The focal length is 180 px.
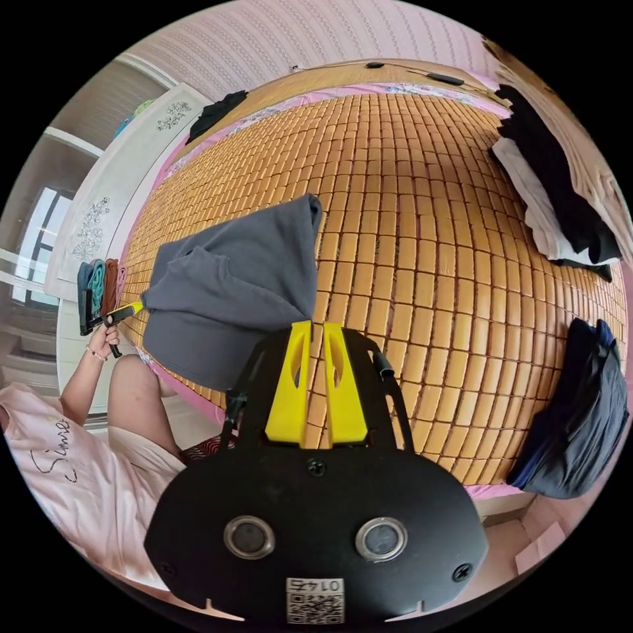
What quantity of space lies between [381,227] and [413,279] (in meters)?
0.078

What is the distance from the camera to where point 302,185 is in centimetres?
25.7

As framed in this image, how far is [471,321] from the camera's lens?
15.8 cm

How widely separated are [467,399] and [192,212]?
67.8 centimetres

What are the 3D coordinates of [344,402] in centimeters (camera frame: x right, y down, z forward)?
(1.1, 3.1, 6.9)

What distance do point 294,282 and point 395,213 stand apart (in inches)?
6.24

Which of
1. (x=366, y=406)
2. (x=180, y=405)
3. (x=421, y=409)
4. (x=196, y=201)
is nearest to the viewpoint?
(x=366, y=406)

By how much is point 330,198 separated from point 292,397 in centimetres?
27.0

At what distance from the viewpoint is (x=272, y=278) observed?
0.779 ft

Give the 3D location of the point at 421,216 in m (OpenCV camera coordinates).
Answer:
(0.129, -0.133, 0.187)

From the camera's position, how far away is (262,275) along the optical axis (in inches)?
9.54

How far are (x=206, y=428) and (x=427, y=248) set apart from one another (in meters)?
1.575

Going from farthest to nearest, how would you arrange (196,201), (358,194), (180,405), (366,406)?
(180,405) → (196,201) → (358,194) → (366,406)

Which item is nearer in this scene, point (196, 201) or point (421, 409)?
point (421, 409)

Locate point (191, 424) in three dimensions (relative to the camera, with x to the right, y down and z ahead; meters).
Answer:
(-0.990, 0.790, 1.118)

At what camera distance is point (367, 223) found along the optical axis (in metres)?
0.209

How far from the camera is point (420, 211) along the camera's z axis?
7.44 inches

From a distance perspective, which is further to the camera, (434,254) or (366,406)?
(434,254)

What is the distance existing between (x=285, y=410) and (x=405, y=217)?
9.51 inches

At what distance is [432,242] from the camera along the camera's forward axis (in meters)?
0.179

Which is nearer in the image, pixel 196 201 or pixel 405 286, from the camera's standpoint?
pixel 405 286

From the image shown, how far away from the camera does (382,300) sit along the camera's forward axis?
0.636 feet

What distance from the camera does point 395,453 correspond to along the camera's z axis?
0.150 feet
